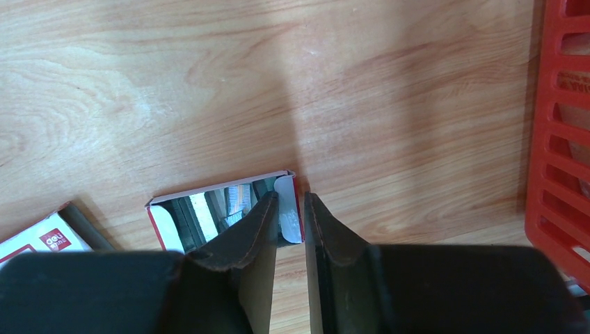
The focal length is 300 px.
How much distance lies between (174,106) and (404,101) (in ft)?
0.355

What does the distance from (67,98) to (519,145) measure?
0.224 meters

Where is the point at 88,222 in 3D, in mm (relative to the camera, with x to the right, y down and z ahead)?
(-100, 28, 146)

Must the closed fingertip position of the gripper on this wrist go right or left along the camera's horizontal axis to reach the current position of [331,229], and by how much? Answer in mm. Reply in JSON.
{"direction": "right", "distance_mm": 18}

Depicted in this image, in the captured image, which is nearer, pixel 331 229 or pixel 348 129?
pixel 331 229

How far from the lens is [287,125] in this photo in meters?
0.142

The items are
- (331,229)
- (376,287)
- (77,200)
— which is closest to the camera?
(376,287)

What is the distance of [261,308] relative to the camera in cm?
8.5

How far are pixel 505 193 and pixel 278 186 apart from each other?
13.0 cm

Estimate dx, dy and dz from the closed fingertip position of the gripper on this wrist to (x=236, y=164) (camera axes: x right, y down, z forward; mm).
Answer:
(-21, -18, -4)

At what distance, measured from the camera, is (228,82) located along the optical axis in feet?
0.437

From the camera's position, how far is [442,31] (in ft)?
0.448

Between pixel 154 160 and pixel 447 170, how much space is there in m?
0.150

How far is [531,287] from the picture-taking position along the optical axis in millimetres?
31

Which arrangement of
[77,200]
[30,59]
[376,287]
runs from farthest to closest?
[77,200] > [30,59] > [376,287]

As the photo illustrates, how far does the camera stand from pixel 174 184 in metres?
0.145

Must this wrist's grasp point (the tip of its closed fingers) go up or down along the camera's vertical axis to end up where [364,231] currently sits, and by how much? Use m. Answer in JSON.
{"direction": "down", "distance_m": 0.019}

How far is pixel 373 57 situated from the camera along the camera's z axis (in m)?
0.137

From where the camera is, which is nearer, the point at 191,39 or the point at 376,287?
the point at 376,287

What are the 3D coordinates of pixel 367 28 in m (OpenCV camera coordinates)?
(0.034, -0.061, 0.133)

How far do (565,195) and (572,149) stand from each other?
2.1 centimetres

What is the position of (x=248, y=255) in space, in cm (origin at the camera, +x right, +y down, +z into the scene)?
(-1.1, 2.2, 7.3)

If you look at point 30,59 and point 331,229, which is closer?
point 331,229

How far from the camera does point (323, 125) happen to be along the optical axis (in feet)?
0.473

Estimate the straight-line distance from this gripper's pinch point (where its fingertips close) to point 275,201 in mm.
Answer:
16

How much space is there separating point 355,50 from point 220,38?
60 millimetres

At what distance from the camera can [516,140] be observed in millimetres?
159
